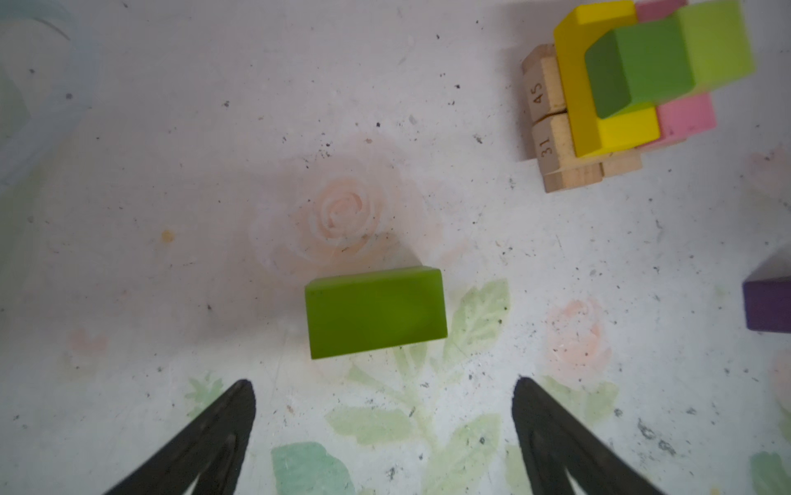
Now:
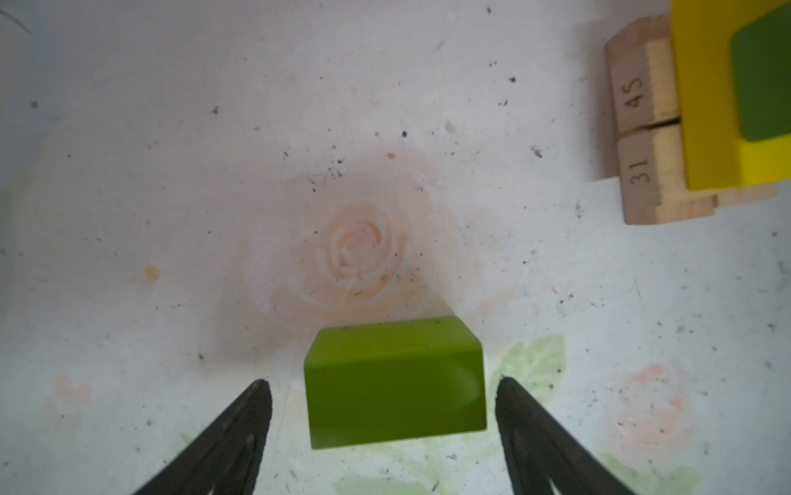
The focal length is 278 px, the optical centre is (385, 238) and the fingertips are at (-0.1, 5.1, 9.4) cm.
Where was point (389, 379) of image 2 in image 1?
[372, 299]
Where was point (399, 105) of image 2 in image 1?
[373, 103]
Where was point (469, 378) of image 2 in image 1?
[432, 297]
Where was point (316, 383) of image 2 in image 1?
[314, 304]
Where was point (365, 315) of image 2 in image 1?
[350, 267]
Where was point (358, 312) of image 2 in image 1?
[344, 265]
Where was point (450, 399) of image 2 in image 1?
[419, 314]
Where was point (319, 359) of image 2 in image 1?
[316, 286]
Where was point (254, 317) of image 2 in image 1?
[257, 272]
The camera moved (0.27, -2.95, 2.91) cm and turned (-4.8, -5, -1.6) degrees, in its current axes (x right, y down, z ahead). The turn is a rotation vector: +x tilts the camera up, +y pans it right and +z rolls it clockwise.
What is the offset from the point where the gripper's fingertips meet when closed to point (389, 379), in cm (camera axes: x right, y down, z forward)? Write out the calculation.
In image 1: (372, 299)
Lens distortion: small
With the camera's turn undone = (372, 299) rotated by (4.8, 5, 1.6) degrees = (395, 275)
Disparity in y = 275 - 379 = -104 px
Pixels from centre = 275 - 238 = 37 px
Depth = (focal length * move down - pixels from centre * move ahead) / disparity = (278 * (-2.95) - 37 * 2.91) / (-104) = (-820.1 - 107.67) / (-104) = -927.77 / (-104) = 8.9 cm
Right of the camera ≈ 0.1 cm
Down from the camera ≈ 4.2 cm
From the fingertips = (right, down, depth) - fingertips = (0.1, 4.2, 8.9) - (-0.1, 5.1, 9.4) = (0.2, -0.9, -0.5) cm
If I closed now, would that point be between the fingertips? yes
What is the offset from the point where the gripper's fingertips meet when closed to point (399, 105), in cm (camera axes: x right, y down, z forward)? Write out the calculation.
In image 1: (373, 103)
Lens distortion: small, but non-square pixels can throw off triangulation
Depth by eye ≈ 11.8 cm
Right of the camera ≈ 0.6 cm
Down from the camera ≈ -5.2 cm
From the fingertips = (right, down, depth) - fingertips = (0.6, -5.2, 11.8) - (-0.1, 5.1, 9.4) = (0.7, -10.3, 2.4) cm
If I closed now, would that point be between the fingertips? no
